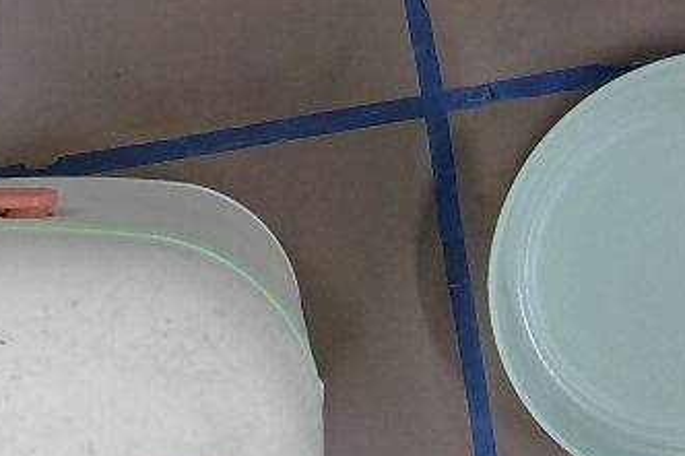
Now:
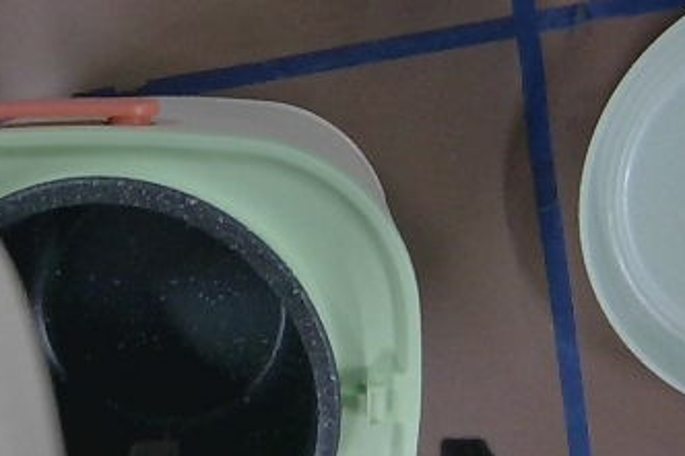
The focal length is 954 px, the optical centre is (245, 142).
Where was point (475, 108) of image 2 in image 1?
[386, 186]
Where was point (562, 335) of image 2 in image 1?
[474, 412]
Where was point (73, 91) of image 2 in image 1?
out of view
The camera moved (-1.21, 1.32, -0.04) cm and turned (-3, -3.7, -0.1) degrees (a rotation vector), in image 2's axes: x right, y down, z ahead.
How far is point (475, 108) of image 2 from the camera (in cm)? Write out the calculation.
Same point in image 1: (386, 186)
Lens distortion: small
Without the rotation = (386, 186) rotated by (3, 3.7, 0.1) degrees = (449, 137)
Disparity in y = 137 - 108 = 29 px
Pixels from centre = 137 - 142 = -5 px
Depth = (focal length * move down - pixels from centre * move ahead) / disparity = (954 * 1.32 - (-5) * (-0.04)) / 29 = (1259.28 - 0.2) / 29 = 1259.08 / 29 = 43.4 cm
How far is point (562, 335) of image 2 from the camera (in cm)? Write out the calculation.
Same point in image 1: (474, 412)
Lens distortion: small
Without the rotation = (474, 412) rotated by (3, 3.7, 0.1) degrees = (536, 363)
Disparity in y = 363 - 335 = 28 px
Pixels from centre = 363 - 142 = 221 px
Depth = (focal length * move down - pixels from centre * move ahead) / disparity = (954 * 1.32 - 221 * (-0.04)) / 28 = (1259.28 - (-8.84)) / 28 = 1268.12 / 28 = 45.3 cm
